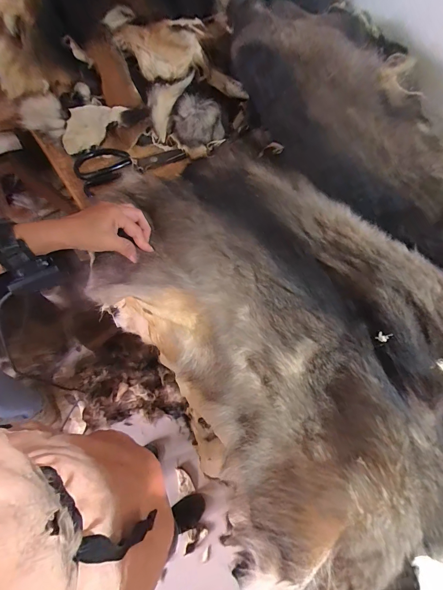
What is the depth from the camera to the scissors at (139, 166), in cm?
55.5
